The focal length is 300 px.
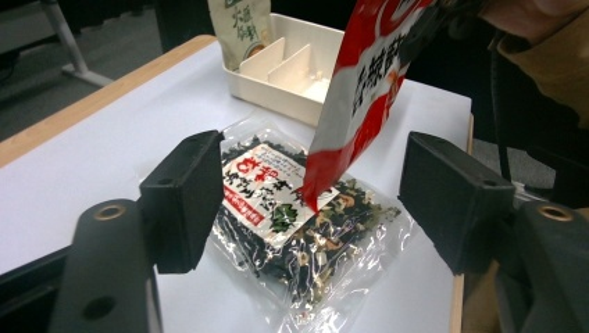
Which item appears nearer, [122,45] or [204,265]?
[204,265]

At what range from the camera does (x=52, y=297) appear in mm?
60

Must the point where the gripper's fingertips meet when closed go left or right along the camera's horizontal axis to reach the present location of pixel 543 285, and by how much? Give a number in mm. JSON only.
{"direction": "right", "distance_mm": 41}

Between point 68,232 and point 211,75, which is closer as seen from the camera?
point 68,232

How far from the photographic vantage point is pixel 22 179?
34.3 cm

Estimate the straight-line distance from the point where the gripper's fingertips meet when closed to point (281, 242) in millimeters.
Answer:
188

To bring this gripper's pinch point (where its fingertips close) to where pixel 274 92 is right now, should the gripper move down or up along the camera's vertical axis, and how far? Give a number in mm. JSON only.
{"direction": "up", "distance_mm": 101}

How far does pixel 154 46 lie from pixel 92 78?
0.522 meters

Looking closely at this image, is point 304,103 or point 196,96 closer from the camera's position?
point 304,103

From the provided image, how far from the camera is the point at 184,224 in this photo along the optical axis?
0.077 metres

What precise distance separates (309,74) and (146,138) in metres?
0.282

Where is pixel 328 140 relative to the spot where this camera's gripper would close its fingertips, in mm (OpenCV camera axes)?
(17, -12, 82)

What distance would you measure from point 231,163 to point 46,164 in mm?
226

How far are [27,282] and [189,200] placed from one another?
0.117 ft

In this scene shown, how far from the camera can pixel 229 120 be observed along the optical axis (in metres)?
0.445

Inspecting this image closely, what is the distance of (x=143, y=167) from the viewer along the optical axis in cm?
36.8

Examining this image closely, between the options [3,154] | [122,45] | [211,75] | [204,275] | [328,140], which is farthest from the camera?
[122,45]

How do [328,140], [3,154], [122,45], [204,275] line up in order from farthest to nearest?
1. [122,45]
2. [3,154]
3. [204,275]
4. [328,140]

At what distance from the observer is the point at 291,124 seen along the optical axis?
44.6 centimetres

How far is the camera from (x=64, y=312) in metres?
0.048

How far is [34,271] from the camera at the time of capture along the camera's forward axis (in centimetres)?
6.2

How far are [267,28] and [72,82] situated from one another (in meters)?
1.676

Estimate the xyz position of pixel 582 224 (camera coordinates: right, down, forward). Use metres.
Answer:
(0.061, 0.012, 0.064)

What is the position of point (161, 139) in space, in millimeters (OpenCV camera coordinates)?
(-179, -37, 407)

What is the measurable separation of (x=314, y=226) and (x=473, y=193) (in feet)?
0.744

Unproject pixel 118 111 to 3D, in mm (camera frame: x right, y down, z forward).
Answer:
(-259, -82, 442)

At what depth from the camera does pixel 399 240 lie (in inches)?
12.43
